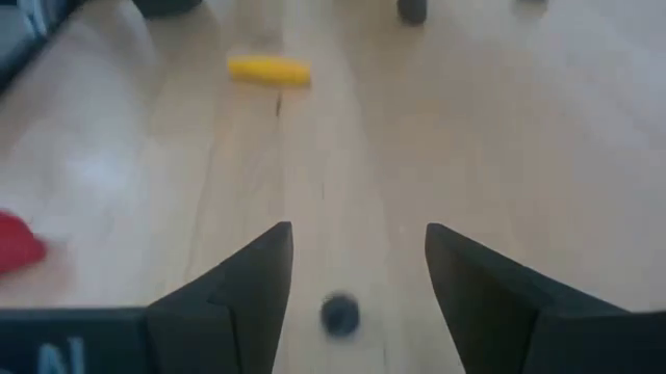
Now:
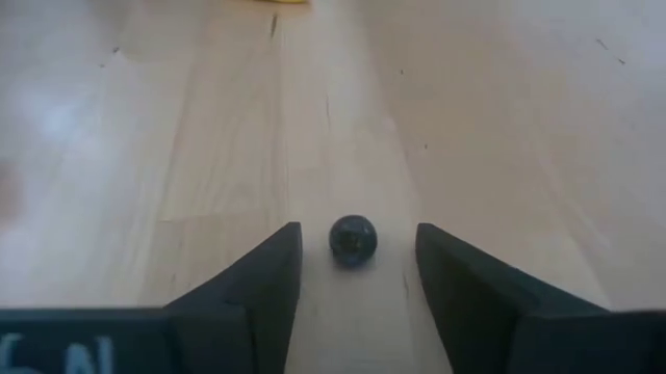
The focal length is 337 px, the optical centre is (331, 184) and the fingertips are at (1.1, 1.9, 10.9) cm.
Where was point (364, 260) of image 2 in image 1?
[349, 333]
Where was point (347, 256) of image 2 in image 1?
[334, 328]
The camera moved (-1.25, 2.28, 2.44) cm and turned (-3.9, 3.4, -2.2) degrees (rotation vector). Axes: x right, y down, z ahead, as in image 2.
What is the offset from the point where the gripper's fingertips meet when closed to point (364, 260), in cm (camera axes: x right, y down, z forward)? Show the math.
Same point in image 1: (349, 333)
Lens distortion: small
Corrected for the turn = (349, 333) rotated by (3.9, -3.4, 2.2) degrees = (324, 306)
Parallax in y = 306 - 260 = 46 px
Pixels from centre = 306 - 184 = 122 px
Depth = (focal length × move down - pixels from centre × move ahead) / parallax = (337 × 2.28 - 122 × 2.44) / 46 = (768.36 - 297.68) / 46 = 470.68 / 46 = 10.2 cm
Right of the camera = (x - centre x) × depth / focal length = (364 - 331) × 10.2 / 337 = 1.0 cm
Down from the camera = (y - centre y) × depth / focal length = (260 - 184) × 10.2 / 337 = 2.3 cm
From the fingertips = (right, down, depth) - fingertips = (1.0, 2.3, 10.2) - (1.1, 1.9, 10.9) = (-0.1, 0.4, -0.7) cm
Between the fingers? yes
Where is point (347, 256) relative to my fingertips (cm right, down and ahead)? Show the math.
Same point in image 1: (334, 328)
Lens distortion: small
Corrected for the turn = (334, 328) rotated by (3.9, -3.4, 2.2) degrees = (309, 301)
Parallax in y = 301 - 256 = 45 px
Pixels from centre = 301 - 184 = 117 px
Depth = (focal length × move down - pixels from centre × move ahead) / parallax = (337 × 2.28 - 117 × 2.44) / 45 = (768.36 - 285.48) / 45 = 482.88 / 45 = 10.7 cm
Right of the camera = (x - centre x) × depth / focal length = (347 - 331) × 10.7 / 337 = 0.5 cm
Down from the camera = (y - centre y) × depth / focal length = (256 - 184) × 10.7 / 337 = 2.3 cm
From the fingertips = (right, down, depth) - fingertips = (0.5, 2.3, 10.7) - (1.1, 1.9, 10.9) = (-0.6, 0.4, -0.2) cm
Between the fingers? yes
